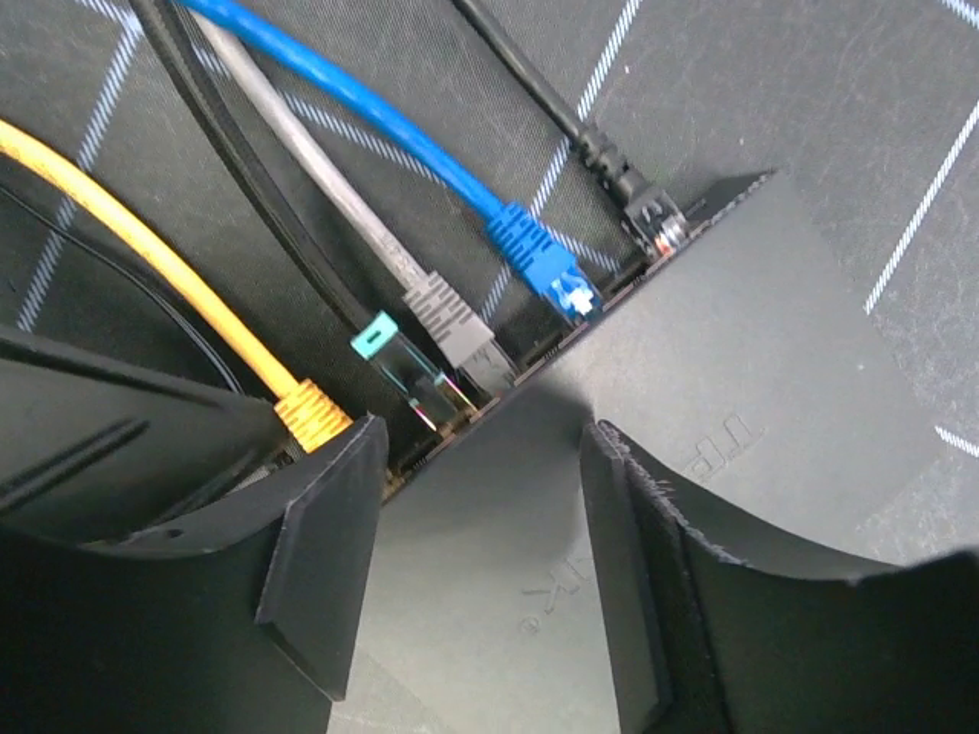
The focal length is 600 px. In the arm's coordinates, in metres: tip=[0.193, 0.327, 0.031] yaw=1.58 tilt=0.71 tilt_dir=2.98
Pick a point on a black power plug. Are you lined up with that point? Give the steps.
Black power plug: at (635, 190)
Where the gripper would land, going straight down: (480, 438)
Offset right in the picture ~ 0.040 m
Offset up in the picture ~ 0.061 m
Picture right, in the arm's axes = (cos(yaw), sin(yaw)) = (cos(1.58), sin(1.58)) = (-0.009, 1.000)
Picture up, in the arm's axes = (-sin(yaw), cos(yaw)) = (-1.000, -0.009)
Move = offset right * picture right + offset up * picture up = 0.040 * (-0.009, 1.000) + 0.061 * (-1.000, -0.009) = (-0.061, 0.039) m
Target = tip + move = (0.193, 0.327) + (-0.061, 0.039) = (0.132, 0.366) m
Distance to move = sqrt((-0.061)**2 + 0.039**2) = 0.072 m
Lined up (within 0.02 m)? 0.072 >= 0.02, so no
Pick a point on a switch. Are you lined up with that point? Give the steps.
Switch: at (735, 398)
Where the gripper would land, going straight down: (480, 438)
Offset right in the picture ~ 0.067 m
Offset up in the picture ~ 0.008 m
Picture right, in the arm's axes = (cos(yaw), sin(yaw)) = (cos(1.58), sin(1.58)) = (-0.009, 1.000)
Picture up, in the arm's axes = (-sin(yaw), cos(yaw)) = (-1.000, -0.009)
Move = offset right * picture right + offset up * picture up = 0.067 * (-0.009, 1.000) + 0.008 * (-1.000, -0.009) = (-0.009, 0.067) m
Target = tip + move = (0.193, 0.327) + (-0.009, 0.067) = (0.184, 0.394) m
Distance to move = sqrt((-0.009)**2 + 0.067**2) = 0.068 m
Lined up (within 0.02 m)? 0.068 >= 0.02, so no
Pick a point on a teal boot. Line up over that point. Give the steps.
Teal boot: at (401, 369)
Where the gripper would land, going straight down: (480, 438)
Offset right in the picture ~ -0.019 m
Offset up in the picture ~ 0.016 m
Picture right, in the arm's axes = (cos(yaw), sin(yaw)) = (cos(1.58), sin(1.58)) = (-0.009, 1.000)
Picture up, in the arm's axes = (-sin(yaw), cos(yaw)) = (-1.000, -0.009)
Move = offset right * picture right + offset up * picture up = -0.019 * (-0.009, 1.000) + 0.016 * (-1.000, -0.009) = (-0.016, -0.019) m
Target = tip + move = (0.193, 0.327) + (-0.016, -0.019) = (0.177, 0.308) m
Distance to move = sqrt((-0.016)**2 + (-0.019)**2) = 0.025 m
Lined up before moving (within 0.02 m)? 0.025 >= 0.02, so no
